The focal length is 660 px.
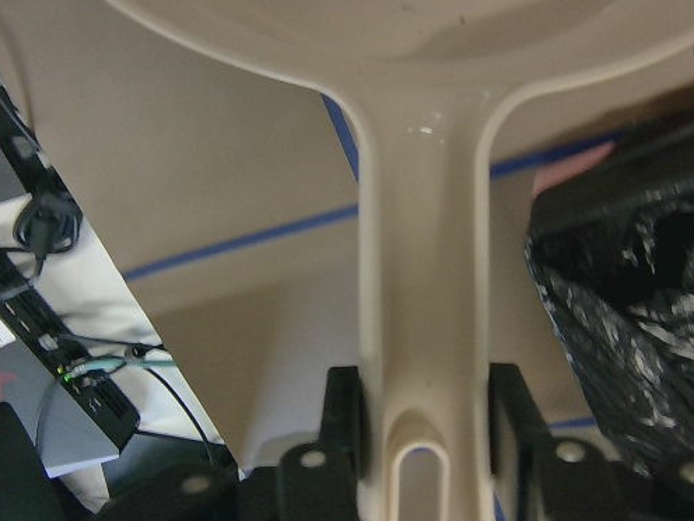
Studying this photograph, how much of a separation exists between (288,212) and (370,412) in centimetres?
38.2

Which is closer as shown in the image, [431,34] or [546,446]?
[546,446]

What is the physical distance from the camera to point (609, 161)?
43.1cm

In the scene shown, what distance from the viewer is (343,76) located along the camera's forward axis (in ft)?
0.49

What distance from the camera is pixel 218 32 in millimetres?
161

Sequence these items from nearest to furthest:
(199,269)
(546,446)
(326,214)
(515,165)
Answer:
(546,446)
(515,165)
(326,214)
(199,269)

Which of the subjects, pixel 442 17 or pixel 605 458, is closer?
pixel 605 458

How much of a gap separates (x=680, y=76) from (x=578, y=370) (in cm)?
19.9

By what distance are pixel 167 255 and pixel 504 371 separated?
1.500 ft

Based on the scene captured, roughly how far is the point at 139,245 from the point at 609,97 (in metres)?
0.39

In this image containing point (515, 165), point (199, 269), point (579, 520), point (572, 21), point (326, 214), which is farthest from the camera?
point (199, 269)

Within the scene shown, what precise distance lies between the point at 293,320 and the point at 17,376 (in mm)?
325

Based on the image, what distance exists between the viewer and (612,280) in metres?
0.40

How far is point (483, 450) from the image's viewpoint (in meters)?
0.14

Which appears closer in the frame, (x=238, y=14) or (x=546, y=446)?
(x=546, y=446)

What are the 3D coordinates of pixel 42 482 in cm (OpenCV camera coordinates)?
(-32.2, 23.5, 71.4)

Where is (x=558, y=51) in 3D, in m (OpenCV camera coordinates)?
(0.055, -0.054, 0.165)

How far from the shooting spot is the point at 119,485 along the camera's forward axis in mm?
791

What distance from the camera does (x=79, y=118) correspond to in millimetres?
510

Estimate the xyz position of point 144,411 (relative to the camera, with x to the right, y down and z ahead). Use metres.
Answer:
(-0.218, 0.163, 0.725)

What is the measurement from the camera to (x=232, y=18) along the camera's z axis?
0.17 metres

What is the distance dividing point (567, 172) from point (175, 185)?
0.30 m

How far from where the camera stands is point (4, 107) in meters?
0.53
